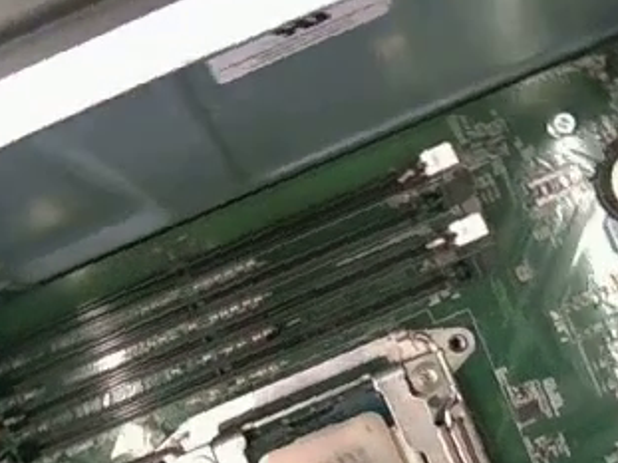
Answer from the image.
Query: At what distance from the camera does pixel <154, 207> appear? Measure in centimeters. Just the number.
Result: 20.1
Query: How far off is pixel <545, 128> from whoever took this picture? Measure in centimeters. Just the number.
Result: 23.3
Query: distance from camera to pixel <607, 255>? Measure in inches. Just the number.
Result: 9.0
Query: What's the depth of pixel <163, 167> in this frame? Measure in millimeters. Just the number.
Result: 168
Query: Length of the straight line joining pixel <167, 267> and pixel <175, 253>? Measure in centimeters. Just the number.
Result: 0.5
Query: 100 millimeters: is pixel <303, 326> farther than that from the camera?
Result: Yes
